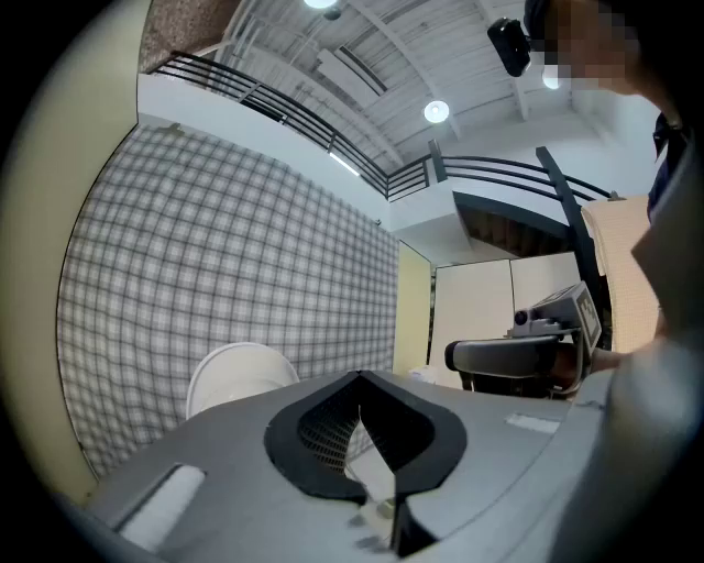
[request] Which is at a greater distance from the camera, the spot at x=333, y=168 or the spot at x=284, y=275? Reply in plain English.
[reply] The farther one is the spot at x=333, y=168.
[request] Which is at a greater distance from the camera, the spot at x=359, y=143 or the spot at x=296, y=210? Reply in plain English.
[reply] The farther one is the spot at x=359, y=143.
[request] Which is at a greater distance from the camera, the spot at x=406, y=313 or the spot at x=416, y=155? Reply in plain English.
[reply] The farther one is the spot at x=416, y=155.
